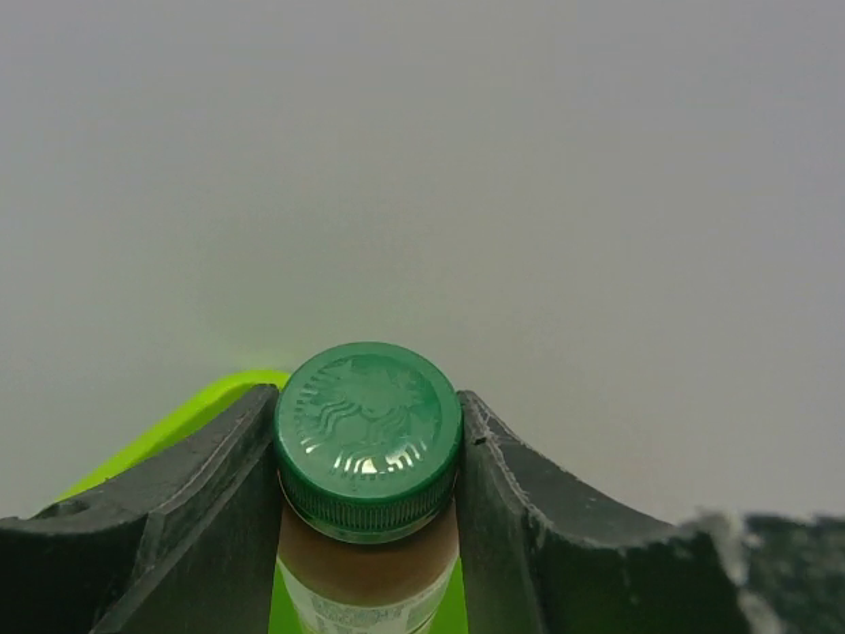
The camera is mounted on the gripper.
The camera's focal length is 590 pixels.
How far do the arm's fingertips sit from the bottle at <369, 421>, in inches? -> 1.3 inches
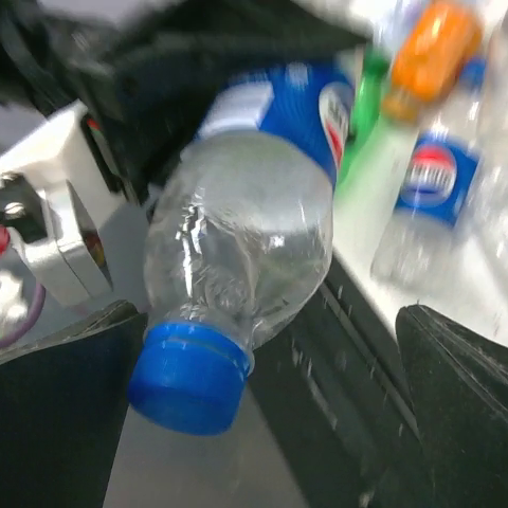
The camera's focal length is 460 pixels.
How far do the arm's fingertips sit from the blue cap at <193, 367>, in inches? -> 1.6 inches
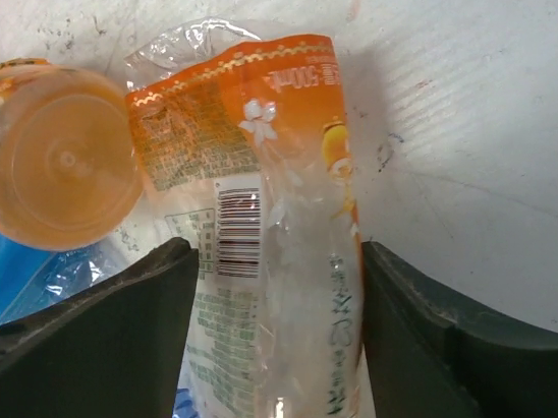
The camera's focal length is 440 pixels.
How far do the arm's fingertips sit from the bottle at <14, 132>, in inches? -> 3.4 inches
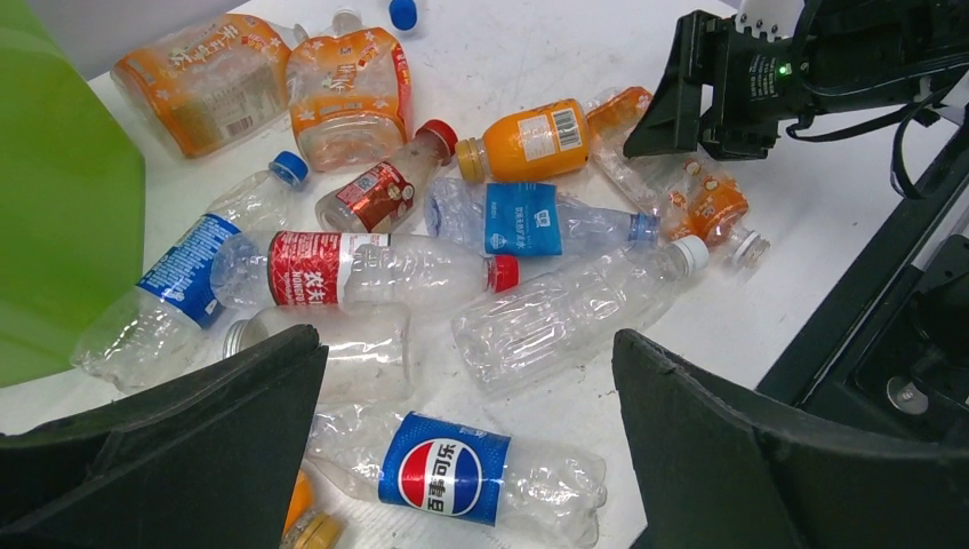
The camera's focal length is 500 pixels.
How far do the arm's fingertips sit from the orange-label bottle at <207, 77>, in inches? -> 17.6 inches
